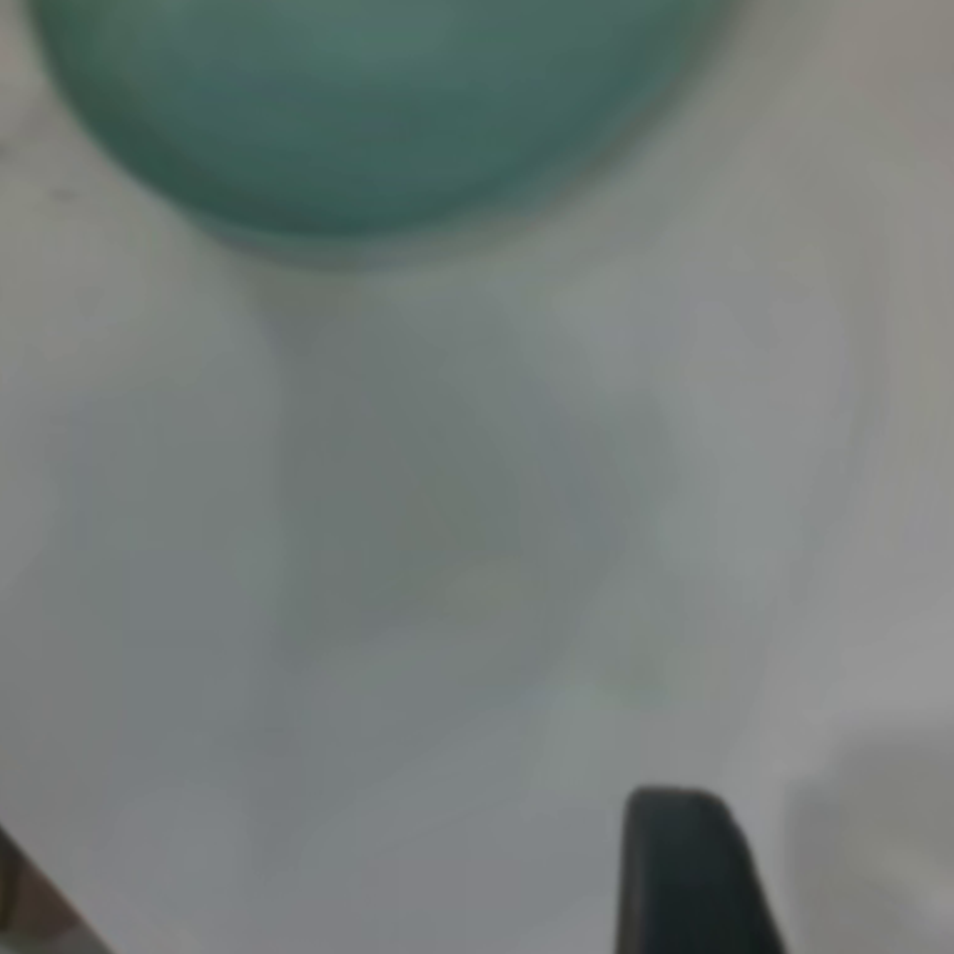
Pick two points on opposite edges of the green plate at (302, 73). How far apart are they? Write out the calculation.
Physical size: about 17.0 cm
Opposite edges: (56, 75), (673, 75)
Apparent size = 673 - 56 = 617 px
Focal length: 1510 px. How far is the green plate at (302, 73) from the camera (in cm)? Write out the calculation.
Distance from the camera = focal length * physical size / apparent size = 1510 * 17.0 / 617 = 41.6 cm
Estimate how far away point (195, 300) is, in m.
0.417
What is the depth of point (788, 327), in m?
0.365
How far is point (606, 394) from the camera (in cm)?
37.6
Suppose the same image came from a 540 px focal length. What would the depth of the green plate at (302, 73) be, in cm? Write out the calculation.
Distance from the camera = focal length * physical size / apparent size = 540 * 17.0 / 617 = 14.9 cm
